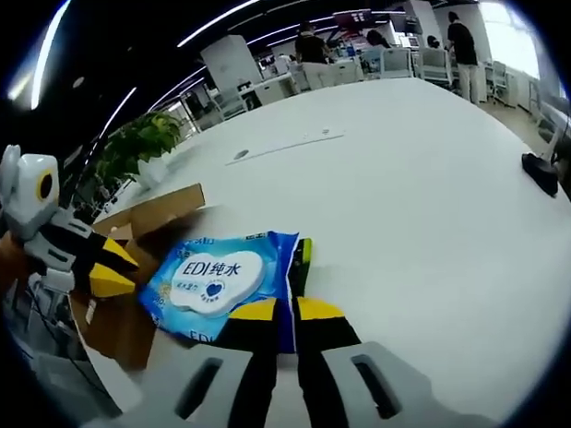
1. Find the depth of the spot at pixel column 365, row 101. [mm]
470 millimetres
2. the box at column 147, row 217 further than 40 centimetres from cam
no
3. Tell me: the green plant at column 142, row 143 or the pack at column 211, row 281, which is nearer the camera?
the pack
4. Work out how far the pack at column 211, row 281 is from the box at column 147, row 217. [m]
0.130 metres
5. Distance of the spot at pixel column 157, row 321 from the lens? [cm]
14.4 centimetres
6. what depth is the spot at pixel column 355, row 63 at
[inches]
77.4 inches
